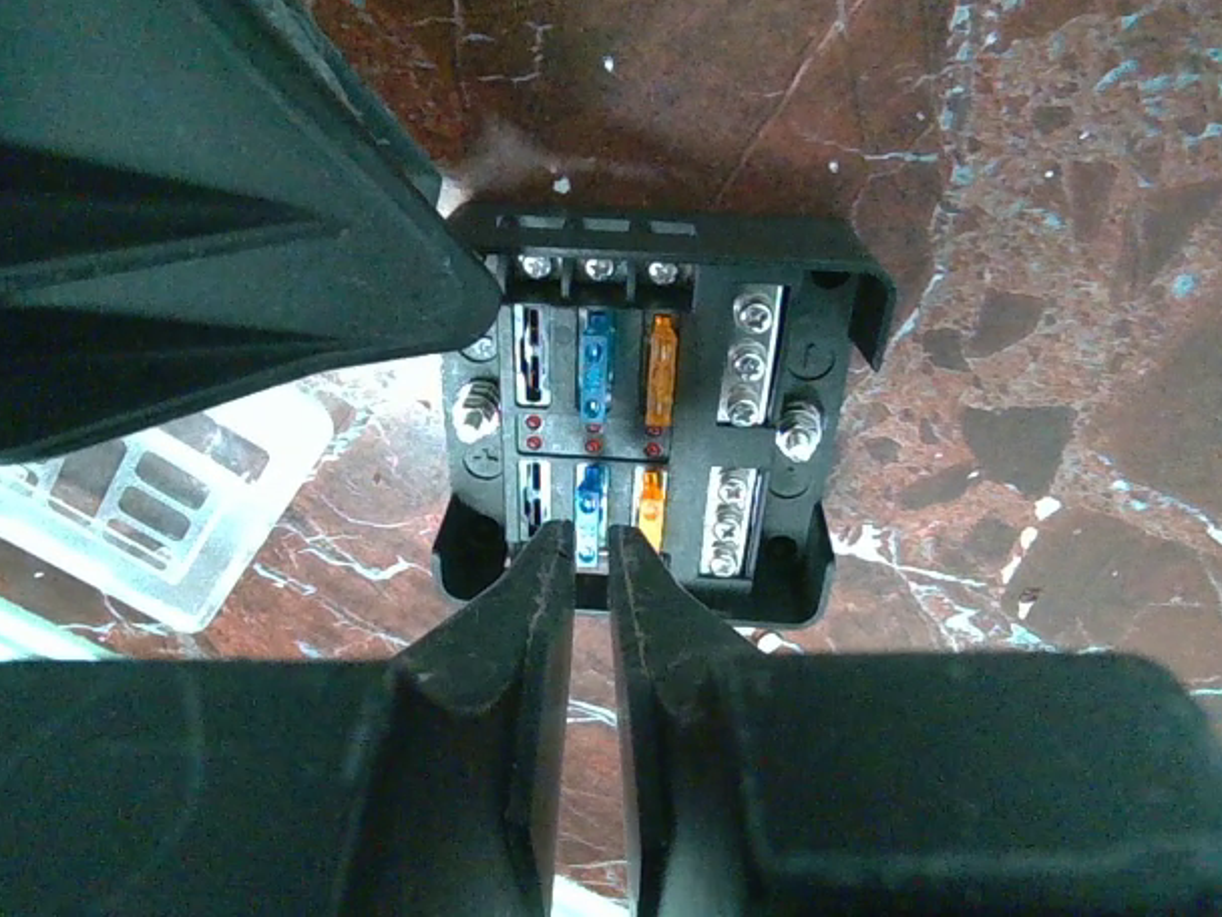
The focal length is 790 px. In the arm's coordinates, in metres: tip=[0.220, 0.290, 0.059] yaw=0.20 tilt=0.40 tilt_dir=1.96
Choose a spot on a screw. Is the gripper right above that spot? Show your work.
Screw: at (477, 405)
Spot straight below the gripper: (577, 479)
Gap right in the picture ≈ -0.022 m
Gap up in the picture ≈ 0.015 m
Picture right, in the arm's axes = (cos(yaw), sin(yaw)) = (cos(0.20), sin(0.20)) = (0.980, 0.199)
Picture up, in the arm's axes = (-sin(yaw), cos(yaw)) = (-0.199, 0.980)
Move = gap right × picture right + gap up × picture up = -0.022 × (0.980, 0.199) + 0.015 × (-0.199, 0.980) = (-0.025, 0.010) m
New position = tip + move = (0.220, 0.290) + (-0.025, 0.010) = (0.195, 0.300) m
Length of the move = √((-0.025)² + 0.010²) = 0.027 m
Lined up (within 0.02 m)? 0.027 ≥ 0.02, so no
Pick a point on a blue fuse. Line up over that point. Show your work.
Blue fuse: at (597, 322)
Spot straight below the gripper: (577, 479)
Gap right in the picture ≈ 0.004 m
Gap up in the picture ≈ 0.036 m
Picture right, in the arm's axes = (cos(yaw), sin(yaw)) = (cos(0.20), sin(0.20)) = (0.980, 0.199)
Picture up, in the arm's axes = (-sin(yaw), cos(yaw)) = (-0.199, 0.980)
Move = gap right × picture right + gap up × picture up = 0.004 × (0.980, 0.199) + 0.036 × (-0.199, 0.980) = (-0.003, 0.036) m
New position = tip + move = (0.220, 0.290) + (-0.003, 0.036) = (0.217, 0.326) m
Length of the move = √((-0.003)² + 0.036²) = 0.036 m
Lined up before the move (within 0.02 m)? 0.036 ≥ 0.02, so no
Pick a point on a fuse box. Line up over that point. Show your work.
Fuse box: at (652, 385)
Spot straight below the gripper: (577, 479)
Gap right in the picture ≈ 0.015 m
Gap up in the picture ≈ 0.025 m
Picture right, in the arm's axes = (cos(yaw), sin(yaw)) = (cos(0.20), sin(0.20)) = (0.980, 0.199)
Picture up, in the arm's axes = (-sin(yaw), cos(yaw)) = (-0.199, 0.980)
Move = gap right × picture right + gap up × picture up = 0.015 × (0.980, 0.199) + 0.025 × (-0.199, 0.980) = (0.010, 0.027) m
New position = tip + move = (0.220, 0.290) + (0.010, 0.027) = (0.230, 0.317) m
Length of the move = √(0.010² + 0.027²) = 0.029 m
Lined up before the move (within 0.02 m)? 0.029 ≥ 0.02, so no
